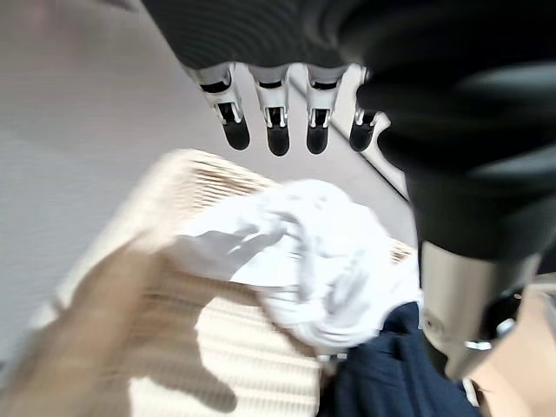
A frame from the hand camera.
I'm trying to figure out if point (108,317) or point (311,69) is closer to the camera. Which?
Point (311,69) is in front.

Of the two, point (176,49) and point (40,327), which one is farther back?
Point (40,327), by depth.

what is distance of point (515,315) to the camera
2.7 inches.

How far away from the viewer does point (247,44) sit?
Approximately 2.8 inches.

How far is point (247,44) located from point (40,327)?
approx 5.8 inches

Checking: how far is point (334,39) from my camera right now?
2.3 inches, roughly.

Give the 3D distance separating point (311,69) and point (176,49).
Straight line: 2.4 inches.

